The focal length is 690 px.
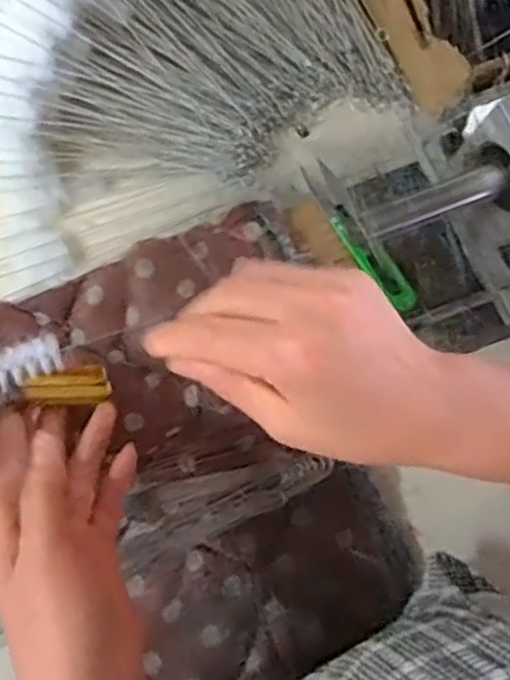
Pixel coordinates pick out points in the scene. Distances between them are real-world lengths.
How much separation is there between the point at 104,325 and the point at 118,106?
16.5 centimetres

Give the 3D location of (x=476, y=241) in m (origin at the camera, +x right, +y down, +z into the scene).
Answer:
(0.137, -0.064, 0.436)

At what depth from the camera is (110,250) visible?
50.2 centimetres

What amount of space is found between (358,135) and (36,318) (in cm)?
28.7

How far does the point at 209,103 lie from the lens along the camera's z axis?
0.496 meters

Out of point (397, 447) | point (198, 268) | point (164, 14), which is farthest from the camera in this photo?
point (164, 14)

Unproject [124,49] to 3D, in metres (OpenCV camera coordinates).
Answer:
(-0.095, -0.212, 0.466)

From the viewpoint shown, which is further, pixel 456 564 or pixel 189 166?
pixel 189 166

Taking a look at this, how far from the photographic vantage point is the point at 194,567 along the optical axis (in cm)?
47.0

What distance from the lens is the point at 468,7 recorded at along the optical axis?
50.0 centimetres

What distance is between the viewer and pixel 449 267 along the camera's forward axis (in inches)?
18.68

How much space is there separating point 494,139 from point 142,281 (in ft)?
0.731

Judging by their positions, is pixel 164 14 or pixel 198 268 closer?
pixel 198 268

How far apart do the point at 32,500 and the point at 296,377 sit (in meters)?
0.140

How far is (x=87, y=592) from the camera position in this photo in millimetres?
311

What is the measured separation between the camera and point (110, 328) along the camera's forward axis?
1.454 ft

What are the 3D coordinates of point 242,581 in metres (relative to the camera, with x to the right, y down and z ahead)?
(-0.010, 0.148, 0.471)

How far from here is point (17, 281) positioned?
0.491 metres

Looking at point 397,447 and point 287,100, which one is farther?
point 287,100

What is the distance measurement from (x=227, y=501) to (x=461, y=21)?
38.8 centimetres

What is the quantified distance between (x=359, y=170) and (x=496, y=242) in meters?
0.152

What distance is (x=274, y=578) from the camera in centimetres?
47.3

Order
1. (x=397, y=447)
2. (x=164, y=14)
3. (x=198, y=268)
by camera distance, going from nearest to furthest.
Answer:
(x=397, y=447) → (x=198, y=268) → (x=164, y=14)
